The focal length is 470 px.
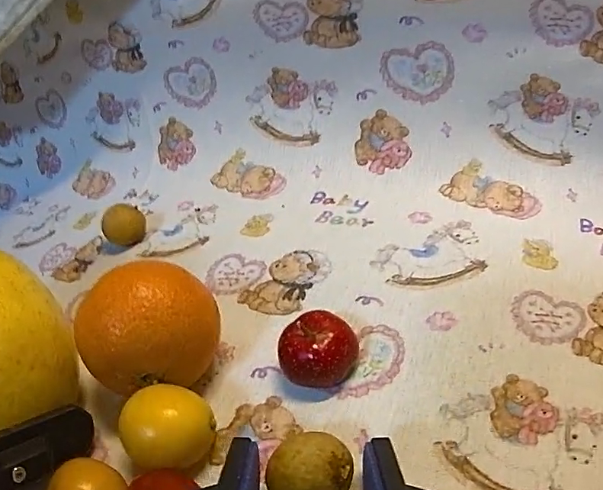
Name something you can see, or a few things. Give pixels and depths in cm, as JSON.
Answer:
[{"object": "bear-print cloth table", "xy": [463, 69], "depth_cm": 20.3}, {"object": "small olive-green round fruit", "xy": [309, 473], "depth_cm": 10.8}]

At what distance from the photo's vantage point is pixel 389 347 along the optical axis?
0.158 m

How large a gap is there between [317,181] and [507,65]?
0.377 feet

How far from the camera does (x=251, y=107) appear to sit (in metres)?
0.262

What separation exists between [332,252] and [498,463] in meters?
0.115

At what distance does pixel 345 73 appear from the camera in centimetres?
22.9

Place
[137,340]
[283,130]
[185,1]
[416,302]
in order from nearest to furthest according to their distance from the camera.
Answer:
1. [137,340]
2. [416,302]
3. [185,1]
4. [283,130]

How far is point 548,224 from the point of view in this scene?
19.1cm

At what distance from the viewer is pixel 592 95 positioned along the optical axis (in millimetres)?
181

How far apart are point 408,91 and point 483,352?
136 millimetres

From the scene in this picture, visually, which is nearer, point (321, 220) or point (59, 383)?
point (59, 383)

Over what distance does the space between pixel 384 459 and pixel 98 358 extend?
0.095 meters

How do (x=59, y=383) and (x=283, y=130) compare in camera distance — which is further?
(x=283, y=130)

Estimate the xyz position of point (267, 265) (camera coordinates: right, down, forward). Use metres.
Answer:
(-0.015, 0.009, 0.207)

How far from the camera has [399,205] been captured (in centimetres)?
22.2

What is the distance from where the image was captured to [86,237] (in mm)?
268

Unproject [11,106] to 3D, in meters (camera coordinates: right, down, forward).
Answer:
(-0.235, -0.125, 0.321)

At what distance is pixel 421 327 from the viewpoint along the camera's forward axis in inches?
6.36
